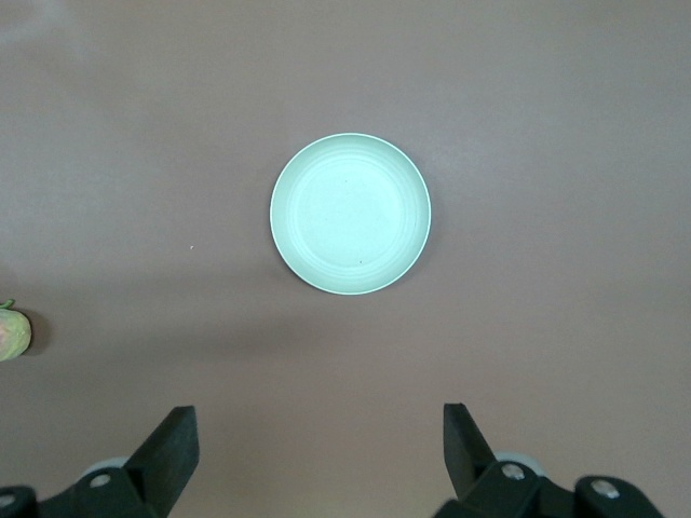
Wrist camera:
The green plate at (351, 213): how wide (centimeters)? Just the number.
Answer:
22.7
